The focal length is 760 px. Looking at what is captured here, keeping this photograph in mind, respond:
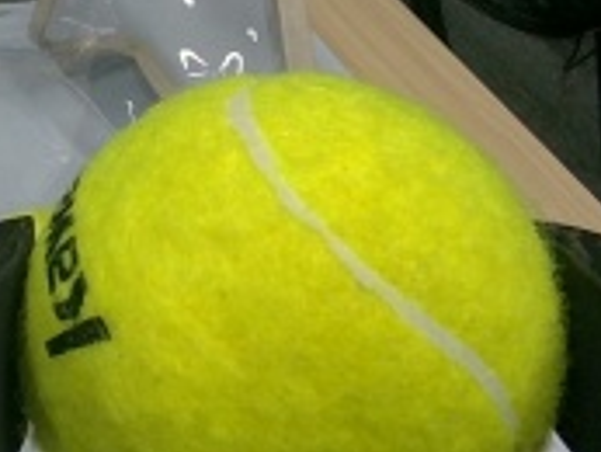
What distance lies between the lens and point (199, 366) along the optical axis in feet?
0.23

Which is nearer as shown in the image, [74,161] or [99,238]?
[99,238]

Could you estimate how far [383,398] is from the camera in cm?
7.1

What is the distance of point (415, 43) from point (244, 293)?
471 mm

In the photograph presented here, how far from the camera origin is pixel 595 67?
158.7 cm

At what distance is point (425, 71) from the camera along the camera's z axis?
0.50 metres

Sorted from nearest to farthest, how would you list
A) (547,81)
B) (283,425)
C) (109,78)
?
(283,425)
(109,78)
(547,81)

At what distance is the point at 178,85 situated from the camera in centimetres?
41.8

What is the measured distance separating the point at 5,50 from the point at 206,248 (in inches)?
14.86

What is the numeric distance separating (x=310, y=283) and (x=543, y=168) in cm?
42.8

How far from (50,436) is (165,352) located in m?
0.02

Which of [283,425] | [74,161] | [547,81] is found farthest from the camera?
[547,81]

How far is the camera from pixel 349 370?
7.1 cm

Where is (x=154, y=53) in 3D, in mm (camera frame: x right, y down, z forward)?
(-85, -99, 429)

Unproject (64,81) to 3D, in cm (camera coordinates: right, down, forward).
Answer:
(-13.1, -8.0, 40.6)

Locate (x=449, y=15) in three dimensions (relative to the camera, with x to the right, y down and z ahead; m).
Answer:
(0.301, -0.432, 1.591)

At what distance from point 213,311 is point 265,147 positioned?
0.059 ft

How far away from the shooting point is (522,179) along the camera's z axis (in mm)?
464

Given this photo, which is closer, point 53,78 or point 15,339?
point 15,339

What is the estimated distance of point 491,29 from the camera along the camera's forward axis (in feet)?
5.23

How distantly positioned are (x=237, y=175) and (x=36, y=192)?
1.019 ft

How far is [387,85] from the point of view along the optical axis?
1.591 feet

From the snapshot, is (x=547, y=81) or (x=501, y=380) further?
(x=547, y=81)
